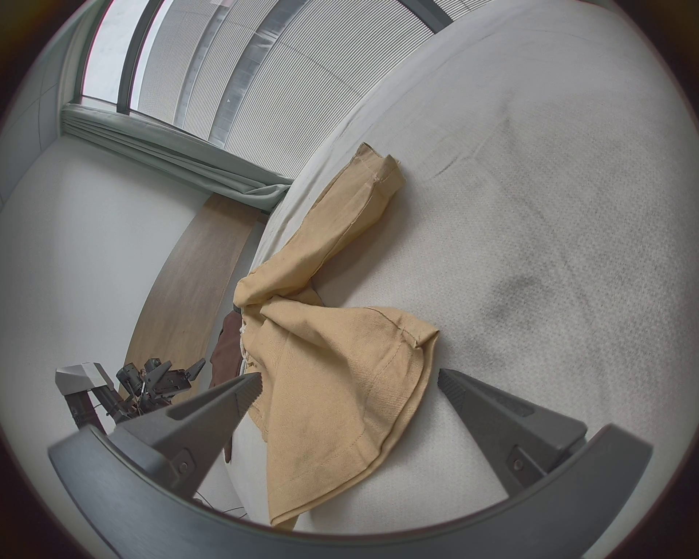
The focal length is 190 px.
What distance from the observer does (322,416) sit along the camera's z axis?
121 millimetres

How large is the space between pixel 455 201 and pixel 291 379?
0.20m

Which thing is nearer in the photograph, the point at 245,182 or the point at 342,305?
the point at 342,305

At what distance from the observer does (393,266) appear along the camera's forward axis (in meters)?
0.14

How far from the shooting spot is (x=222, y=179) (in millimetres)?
982

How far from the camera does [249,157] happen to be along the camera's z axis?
1.00 meters

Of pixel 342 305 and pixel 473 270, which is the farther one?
pixel 342 305

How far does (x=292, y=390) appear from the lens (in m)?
0.15

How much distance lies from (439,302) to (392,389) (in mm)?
53

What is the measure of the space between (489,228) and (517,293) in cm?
3.9

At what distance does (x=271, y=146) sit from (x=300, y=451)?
1.35 meters

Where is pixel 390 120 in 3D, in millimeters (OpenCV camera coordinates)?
(72, -273, 257)

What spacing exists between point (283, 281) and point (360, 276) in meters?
0.09

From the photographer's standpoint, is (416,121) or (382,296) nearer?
(382,296)

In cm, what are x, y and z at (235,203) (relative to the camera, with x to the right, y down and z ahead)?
(-82.2, -55.7, 118.2)

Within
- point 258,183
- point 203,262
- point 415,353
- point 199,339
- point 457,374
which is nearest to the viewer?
point 457,374

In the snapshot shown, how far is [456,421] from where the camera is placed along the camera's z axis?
6.7 centimetres

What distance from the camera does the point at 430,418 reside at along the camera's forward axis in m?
0.08

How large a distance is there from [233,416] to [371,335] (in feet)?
0.27

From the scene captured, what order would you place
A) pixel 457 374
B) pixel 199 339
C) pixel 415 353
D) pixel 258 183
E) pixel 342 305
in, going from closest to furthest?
pixel 457 374, pixel 415 353, pixel 342 305, pixel 199 339, pixel 258 183

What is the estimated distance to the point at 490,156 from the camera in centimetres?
9.2

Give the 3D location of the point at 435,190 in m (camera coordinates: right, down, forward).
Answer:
(0.065, -0.068, 0.126)

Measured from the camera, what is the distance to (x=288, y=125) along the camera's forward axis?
0.86 meters
